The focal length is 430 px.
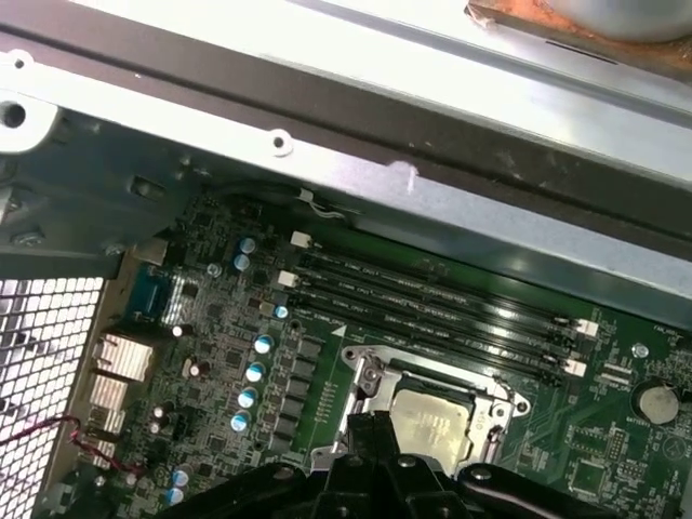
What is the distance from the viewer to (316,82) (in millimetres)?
76

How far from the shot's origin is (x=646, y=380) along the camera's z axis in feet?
0.737

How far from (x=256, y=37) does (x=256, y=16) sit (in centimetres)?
1.2

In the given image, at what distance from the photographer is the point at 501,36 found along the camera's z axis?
25.0 cm

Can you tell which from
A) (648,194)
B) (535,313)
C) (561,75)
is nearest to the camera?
(648,194)

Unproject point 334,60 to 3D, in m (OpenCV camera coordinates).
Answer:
(-0.005, -0.120, 0.251)

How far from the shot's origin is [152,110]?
0.255 feet

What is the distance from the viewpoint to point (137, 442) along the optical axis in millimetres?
223

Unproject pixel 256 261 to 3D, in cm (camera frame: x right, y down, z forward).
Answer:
(-4.6, -0.2, 22.6)

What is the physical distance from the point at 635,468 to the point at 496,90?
0.222m

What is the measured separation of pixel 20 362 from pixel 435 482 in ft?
0.482

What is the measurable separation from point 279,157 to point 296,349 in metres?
0.160

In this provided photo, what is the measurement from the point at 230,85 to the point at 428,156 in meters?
0.038

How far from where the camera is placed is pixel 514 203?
7.7 centimetres

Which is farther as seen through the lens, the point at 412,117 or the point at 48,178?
the point at 48,178

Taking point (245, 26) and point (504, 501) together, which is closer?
point (504, 501)

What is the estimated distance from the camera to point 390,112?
0.249 ft

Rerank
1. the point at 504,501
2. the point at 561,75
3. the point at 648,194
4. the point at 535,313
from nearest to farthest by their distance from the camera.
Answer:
the point at 648,194, the point at 504,501, the point at 535,313, the point at 561,75

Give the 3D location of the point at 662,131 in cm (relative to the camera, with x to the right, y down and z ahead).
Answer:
(18.9, -7.9, 25.1)

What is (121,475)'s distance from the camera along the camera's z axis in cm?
22.3

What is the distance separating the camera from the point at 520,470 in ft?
0.735

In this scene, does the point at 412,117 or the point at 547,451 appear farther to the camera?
the point at 547,451

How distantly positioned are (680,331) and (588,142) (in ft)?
0.381
